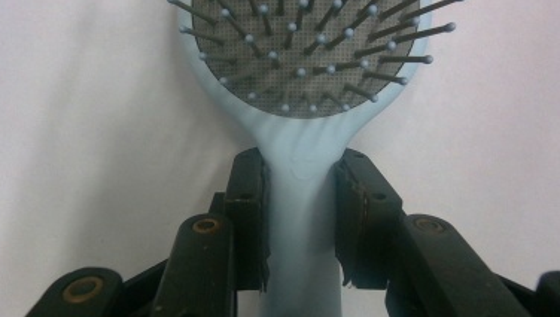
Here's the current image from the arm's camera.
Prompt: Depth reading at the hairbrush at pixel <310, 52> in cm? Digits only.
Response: 7.3

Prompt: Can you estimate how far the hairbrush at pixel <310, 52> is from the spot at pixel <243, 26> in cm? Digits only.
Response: 1.6

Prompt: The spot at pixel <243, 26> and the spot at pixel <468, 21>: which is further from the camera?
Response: spot at pixel <468, 21>

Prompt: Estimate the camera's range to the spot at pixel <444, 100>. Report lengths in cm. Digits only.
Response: 11.3

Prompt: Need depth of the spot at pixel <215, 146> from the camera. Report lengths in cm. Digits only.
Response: 11.1

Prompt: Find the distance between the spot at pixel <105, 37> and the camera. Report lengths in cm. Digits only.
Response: 10.9

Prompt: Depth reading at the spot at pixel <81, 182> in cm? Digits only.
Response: 10.9

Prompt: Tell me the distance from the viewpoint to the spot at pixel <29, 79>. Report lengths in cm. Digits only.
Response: 10.8

